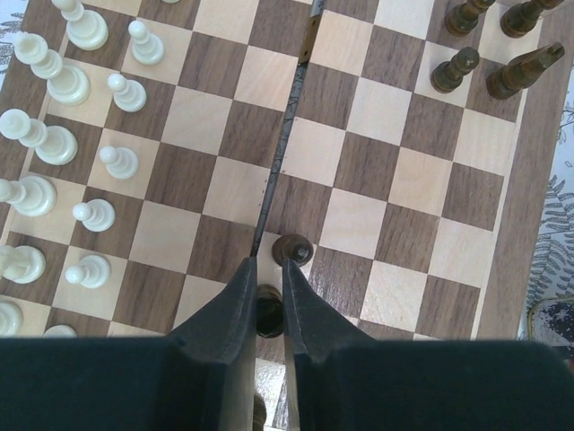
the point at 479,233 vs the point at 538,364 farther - the point at 479,233
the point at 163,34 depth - 20 cm
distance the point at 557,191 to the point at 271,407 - 21 cm
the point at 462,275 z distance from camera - 20 cm
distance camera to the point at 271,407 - 19 cm
